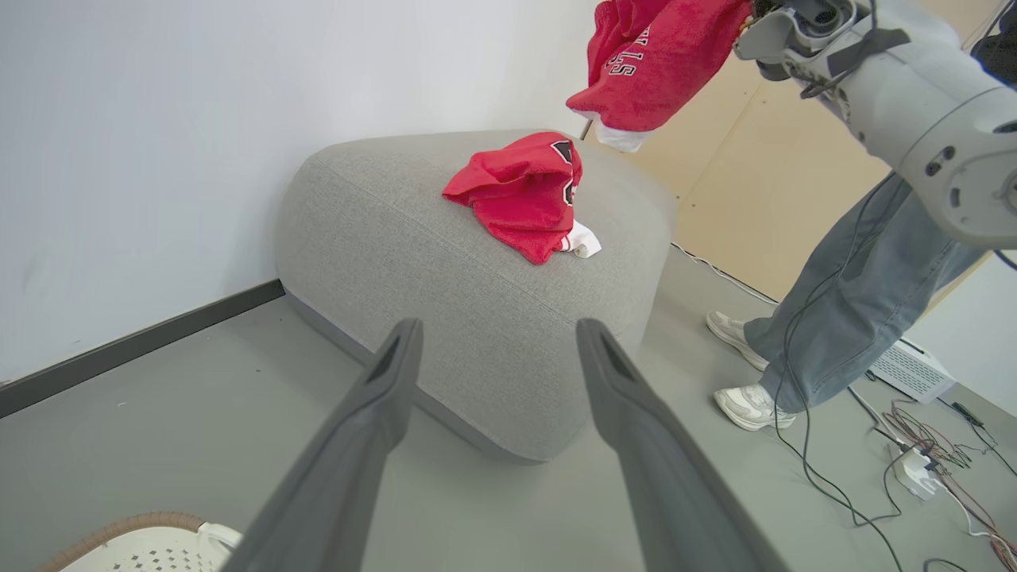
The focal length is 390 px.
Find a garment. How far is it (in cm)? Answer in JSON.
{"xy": [517, 183], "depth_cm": 46.4}
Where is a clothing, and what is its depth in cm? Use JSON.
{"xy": [909, 260], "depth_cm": 72.8}
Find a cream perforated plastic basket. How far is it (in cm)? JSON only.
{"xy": [156, 541], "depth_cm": 30.5}
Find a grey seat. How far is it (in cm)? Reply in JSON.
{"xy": [390, 255], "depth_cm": 49.8}
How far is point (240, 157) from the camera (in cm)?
51.9
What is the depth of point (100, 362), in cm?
50.0
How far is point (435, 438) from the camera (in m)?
0.626
